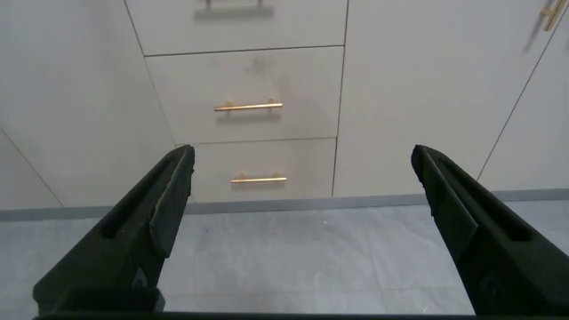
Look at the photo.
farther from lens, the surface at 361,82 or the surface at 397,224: the surface at 397,224
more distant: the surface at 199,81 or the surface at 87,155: the surface at 87,155
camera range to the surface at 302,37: 58 cm
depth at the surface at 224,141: 76 cm
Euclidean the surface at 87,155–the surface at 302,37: 65 cm
